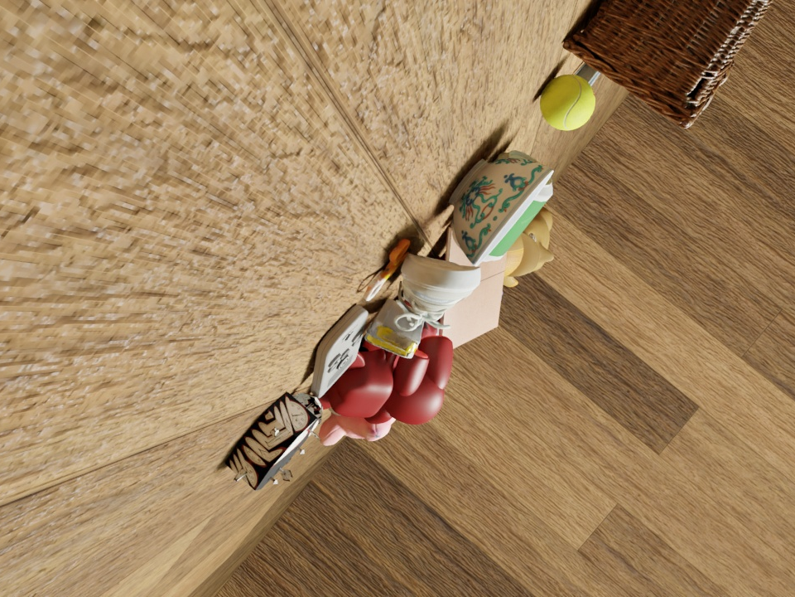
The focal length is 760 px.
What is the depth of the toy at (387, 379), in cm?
107.5
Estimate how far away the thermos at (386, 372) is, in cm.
119.5
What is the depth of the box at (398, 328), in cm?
97.6
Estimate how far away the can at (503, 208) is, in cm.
102.1
